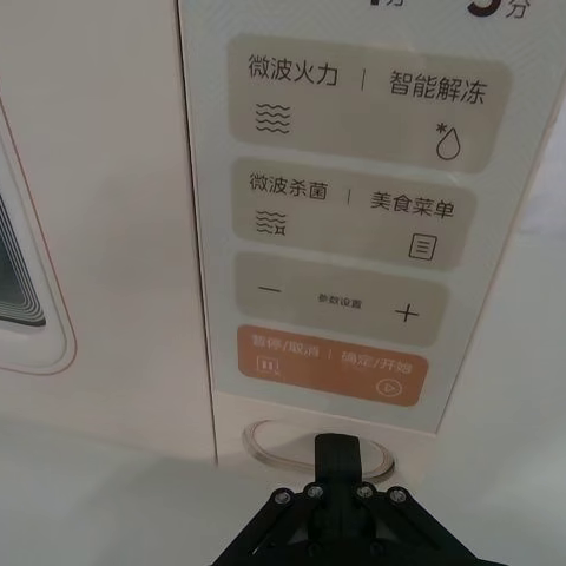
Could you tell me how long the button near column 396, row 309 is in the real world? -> I make the button near column 396, row 309 about 5.8 centimetres.
